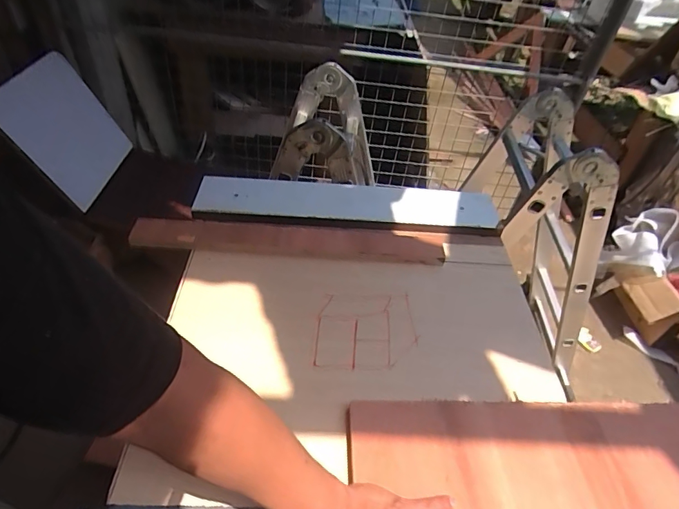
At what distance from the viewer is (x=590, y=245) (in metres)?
1.181

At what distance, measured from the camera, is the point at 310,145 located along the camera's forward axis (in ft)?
3.480

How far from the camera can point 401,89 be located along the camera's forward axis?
168.6 centimetres

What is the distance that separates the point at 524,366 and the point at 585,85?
144.6 cm

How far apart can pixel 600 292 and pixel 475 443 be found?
1664 mm

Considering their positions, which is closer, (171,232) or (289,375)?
(289,375)

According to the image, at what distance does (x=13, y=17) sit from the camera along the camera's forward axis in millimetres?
1554

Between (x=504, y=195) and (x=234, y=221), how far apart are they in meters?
1.483

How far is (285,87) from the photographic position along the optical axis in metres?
1.702

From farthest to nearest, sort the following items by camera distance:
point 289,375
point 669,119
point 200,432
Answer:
point 669,119 → point 289,375 → point 200,432

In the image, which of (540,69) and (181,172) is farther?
(181,172)

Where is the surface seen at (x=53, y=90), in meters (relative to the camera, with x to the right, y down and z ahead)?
(-1.106, -0.635, 1.690)

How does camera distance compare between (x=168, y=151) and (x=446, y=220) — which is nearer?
(x=446, y=220)

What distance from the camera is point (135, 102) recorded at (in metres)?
2.077

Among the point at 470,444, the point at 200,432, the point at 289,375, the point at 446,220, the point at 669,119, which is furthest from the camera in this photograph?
the point at 669,119

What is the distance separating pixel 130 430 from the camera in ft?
1.038

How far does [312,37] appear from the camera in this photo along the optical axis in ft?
5.766

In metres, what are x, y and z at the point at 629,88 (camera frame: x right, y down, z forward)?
(1.416, -0.809, 2.130)

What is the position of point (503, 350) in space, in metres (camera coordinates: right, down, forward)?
(0.248, 0.146, 0.661)

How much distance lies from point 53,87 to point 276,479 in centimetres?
187.4

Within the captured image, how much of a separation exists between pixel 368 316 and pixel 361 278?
82 mm

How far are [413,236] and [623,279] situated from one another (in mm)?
1403

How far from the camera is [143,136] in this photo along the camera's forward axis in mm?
2142
